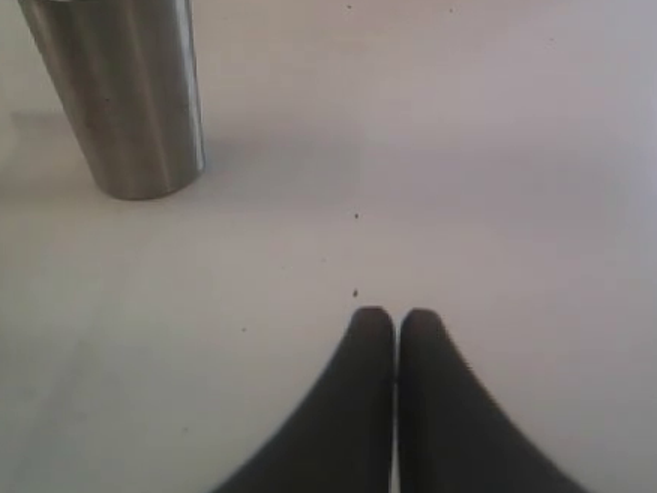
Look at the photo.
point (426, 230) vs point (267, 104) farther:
point (267, 104)
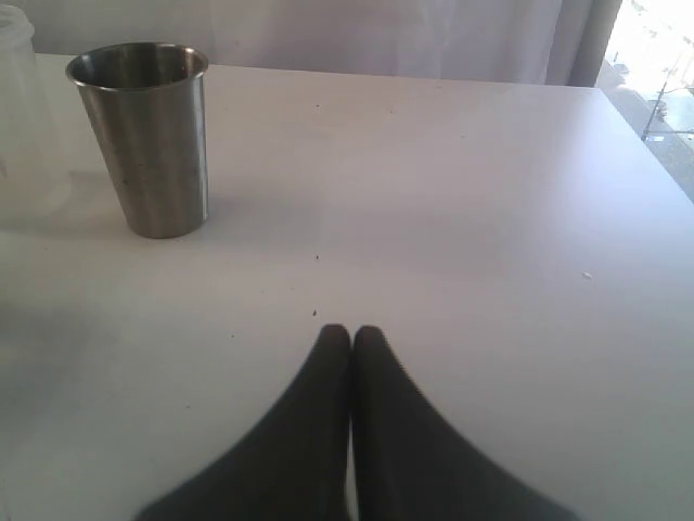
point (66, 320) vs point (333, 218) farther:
point (333, 218)
